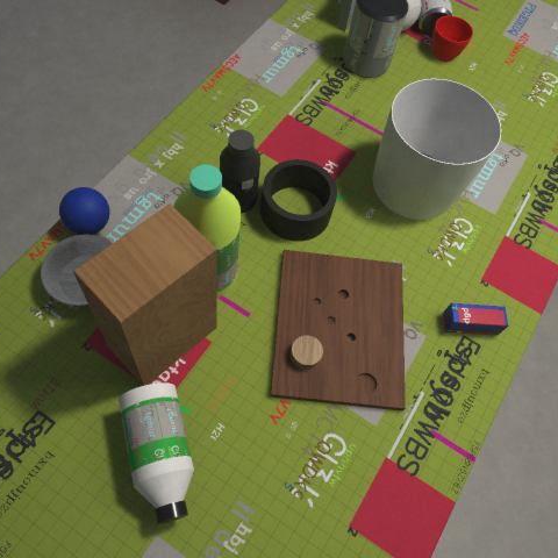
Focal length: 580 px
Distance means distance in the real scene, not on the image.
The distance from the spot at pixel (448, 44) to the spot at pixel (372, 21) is 15.4 centimetres.
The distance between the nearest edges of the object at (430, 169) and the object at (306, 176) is 6.6 centimetres.
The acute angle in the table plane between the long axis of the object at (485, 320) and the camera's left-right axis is 2 degrees.
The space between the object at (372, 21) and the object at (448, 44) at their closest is 6.8 centimetres.
